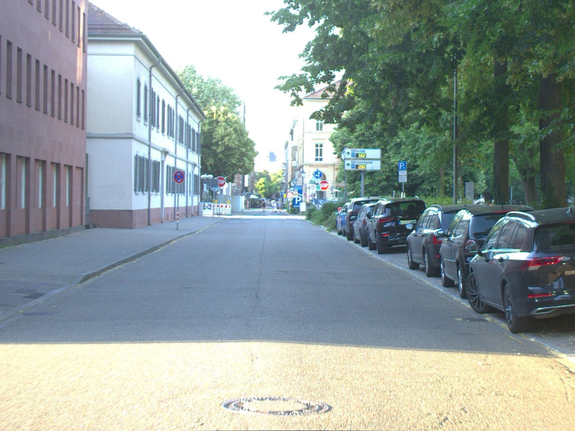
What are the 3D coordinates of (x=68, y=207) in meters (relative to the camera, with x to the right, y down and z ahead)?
(-7.59, -0.29, 42.62)

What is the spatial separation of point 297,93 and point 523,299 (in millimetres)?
21455

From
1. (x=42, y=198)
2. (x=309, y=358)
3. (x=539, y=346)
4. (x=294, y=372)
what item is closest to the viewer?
(x=294, y=372)

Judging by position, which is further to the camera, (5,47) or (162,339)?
(5,47)

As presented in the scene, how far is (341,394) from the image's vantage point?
9.48 m

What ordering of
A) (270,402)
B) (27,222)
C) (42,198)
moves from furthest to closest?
(42,198) → (27,222) → (270,402)

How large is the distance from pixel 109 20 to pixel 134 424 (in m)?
47.7

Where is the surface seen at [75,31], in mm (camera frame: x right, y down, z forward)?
(-7418, -6374, 42979)

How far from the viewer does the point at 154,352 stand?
12.0 m

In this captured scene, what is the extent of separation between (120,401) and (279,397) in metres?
1.19

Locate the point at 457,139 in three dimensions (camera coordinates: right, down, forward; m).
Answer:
(6.30, -2.79, 45.53)

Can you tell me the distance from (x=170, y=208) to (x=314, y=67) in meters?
32.6

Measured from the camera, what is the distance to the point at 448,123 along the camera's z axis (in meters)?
40.7

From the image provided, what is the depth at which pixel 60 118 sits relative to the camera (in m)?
39.9

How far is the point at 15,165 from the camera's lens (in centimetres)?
3370

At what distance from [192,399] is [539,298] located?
6236 millimetres

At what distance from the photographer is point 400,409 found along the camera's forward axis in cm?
899

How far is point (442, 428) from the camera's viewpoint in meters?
8.34

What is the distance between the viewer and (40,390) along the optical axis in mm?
9492

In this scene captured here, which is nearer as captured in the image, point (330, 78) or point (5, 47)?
point (5, 47)

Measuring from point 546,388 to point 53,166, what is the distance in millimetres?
30896

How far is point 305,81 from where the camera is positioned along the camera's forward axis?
3490 cm

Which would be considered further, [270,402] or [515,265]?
[515,265]
